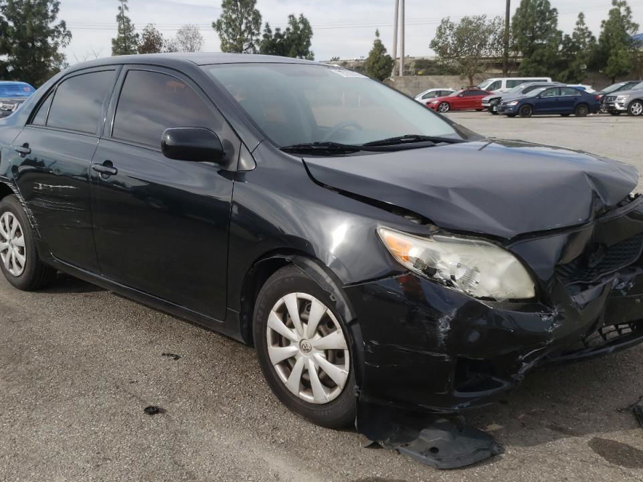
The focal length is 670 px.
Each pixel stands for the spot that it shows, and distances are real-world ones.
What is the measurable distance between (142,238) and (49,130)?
4.60ft

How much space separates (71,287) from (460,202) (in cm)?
334

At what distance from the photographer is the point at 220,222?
3126mm

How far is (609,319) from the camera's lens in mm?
2896

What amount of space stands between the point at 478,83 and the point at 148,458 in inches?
2137

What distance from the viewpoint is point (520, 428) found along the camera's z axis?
2.90 metres

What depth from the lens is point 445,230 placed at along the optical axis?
8.37ft

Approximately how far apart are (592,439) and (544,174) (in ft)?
3.70

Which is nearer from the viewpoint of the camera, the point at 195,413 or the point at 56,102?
the point at 195,413

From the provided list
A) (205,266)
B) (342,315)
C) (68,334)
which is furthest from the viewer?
(68,334)

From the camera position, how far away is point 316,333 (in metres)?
2.82

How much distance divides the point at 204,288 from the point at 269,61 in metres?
1.57

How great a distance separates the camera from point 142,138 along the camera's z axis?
366cm

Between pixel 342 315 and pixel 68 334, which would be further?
pixel 68 334

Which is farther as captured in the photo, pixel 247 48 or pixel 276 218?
pixel 247 48

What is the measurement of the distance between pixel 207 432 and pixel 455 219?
1.40m

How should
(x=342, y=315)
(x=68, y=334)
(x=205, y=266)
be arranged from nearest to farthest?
(x=342, y=315)
(x=205, y=266)
(x=68, y=334)

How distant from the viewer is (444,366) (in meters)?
2.52

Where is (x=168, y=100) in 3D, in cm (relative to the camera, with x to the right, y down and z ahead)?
(-84, -77, 361)

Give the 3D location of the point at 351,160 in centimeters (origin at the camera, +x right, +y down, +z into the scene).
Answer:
(14, -37, 306)

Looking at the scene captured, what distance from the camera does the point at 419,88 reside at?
153 ft

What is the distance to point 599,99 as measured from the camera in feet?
96.6

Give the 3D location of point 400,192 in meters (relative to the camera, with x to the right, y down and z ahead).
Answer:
(0.31, -0.19, 2.67)
